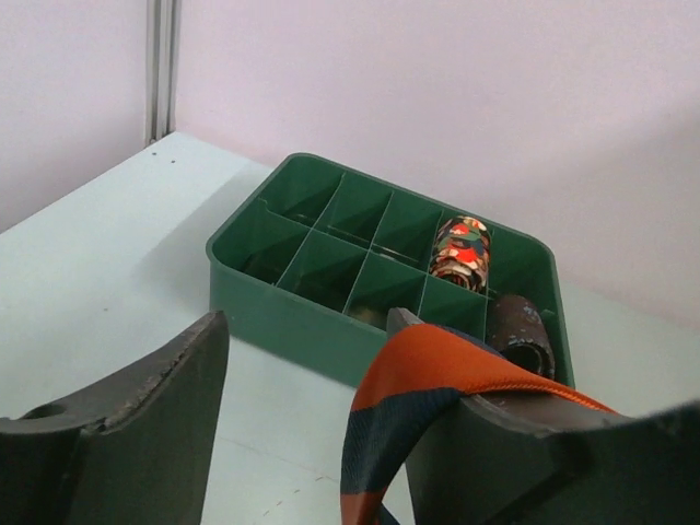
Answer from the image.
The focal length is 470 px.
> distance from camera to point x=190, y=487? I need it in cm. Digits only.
10.3
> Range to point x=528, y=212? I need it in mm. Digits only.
620
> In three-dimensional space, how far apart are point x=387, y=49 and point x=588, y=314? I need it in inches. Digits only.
15.9
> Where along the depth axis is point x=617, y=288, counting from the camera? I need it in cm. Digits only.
64.2
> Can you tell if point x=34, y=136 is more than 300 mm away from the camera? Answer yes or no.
yes
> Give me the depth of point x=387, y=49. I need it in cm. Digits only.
56.0
